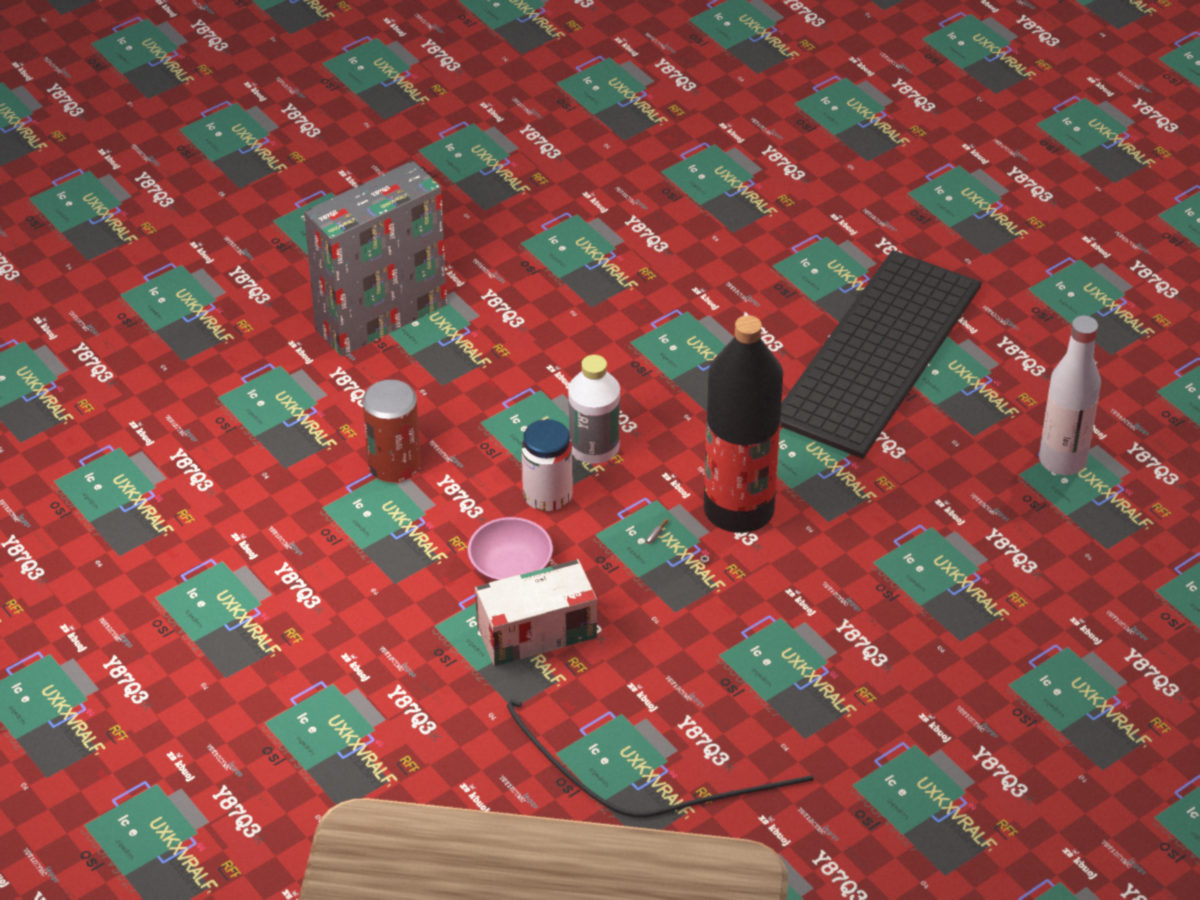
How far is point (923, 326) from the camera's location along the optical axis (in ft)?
12.622

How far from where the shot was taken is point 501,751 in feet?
11.122

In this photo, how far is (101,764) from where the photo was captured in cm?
337.7

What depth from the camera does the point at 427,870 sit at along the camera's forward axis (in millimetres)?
2716

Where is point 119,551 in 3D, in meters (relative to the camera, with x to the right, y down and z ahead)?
(-0.583, 0.123, 3.601)

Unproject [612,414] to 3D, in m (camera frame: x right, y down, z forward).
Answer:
(0.015, -0.044, 3.652)

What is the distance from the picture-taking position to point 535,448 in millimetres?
3569

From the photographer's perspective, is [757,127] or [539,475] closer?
[539,475]

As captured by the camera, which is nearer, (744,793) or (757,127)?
(744,793)

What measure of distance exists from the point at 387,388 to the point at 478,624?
32.5 centimetres

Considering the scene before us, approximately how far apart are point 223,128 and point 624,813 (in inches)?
51.56

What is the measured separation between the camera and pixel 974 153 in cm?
410.9

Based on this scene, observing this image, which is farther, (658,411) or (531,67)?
(531,67)

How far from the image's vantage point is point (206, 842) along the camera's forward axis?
10.834ft

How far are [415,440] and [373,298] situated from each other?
24.7 centimetres

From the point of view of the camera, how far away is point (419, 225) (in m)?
3.769

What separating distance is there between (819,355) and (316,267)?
65.3 cm

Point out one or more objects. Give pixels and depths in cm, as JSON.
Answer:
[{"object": "can", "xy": [391, 430], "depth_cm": 360.7}, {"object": "bowl", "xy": [509, 548], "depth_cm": 359.9}]
